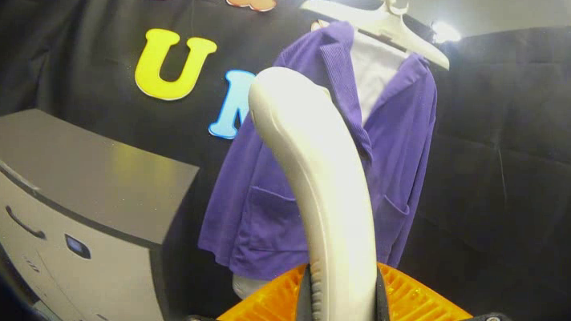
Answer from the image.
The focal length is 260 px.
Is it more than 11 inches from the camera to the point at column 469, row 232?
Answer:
Yep.
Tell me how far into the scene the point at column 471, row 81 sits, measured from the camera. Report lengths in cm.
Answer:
74.1 centimeters.
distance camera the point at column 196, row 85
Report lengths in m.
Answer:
0.805 meters.
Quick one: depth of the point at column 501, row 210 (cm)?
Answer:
55.8 centimeters.
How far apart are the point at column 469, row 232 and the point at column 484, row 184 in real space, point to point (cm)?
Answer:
18.5 centimeters.
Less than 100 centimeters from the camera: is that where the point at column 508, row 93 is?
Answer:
Yep.
